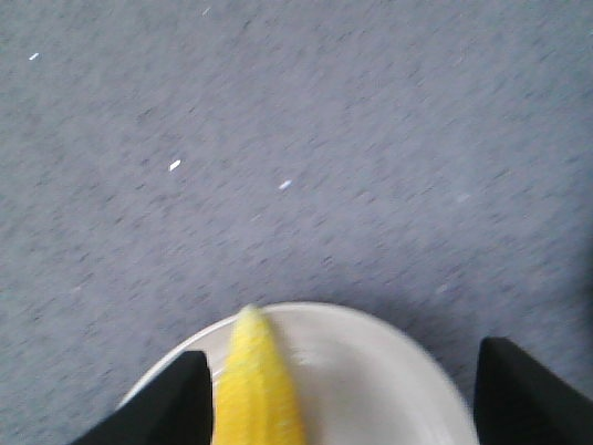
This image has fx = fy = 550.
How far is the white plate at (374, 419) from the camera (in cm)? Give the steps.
Real size: about 8.0 cm
Edges: (309, 437), (461, 396)
Size in the image = sqrt((461 - 309)^2 + (437 - 396)^2) = 157 px
Depth = focal length * real size / size in the image = 550 * 8.0 / 157 = 28.0 cm
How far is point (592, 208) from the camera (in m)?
0.321
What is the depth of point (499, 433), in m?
0.105
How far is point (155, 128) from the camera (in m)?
0.363
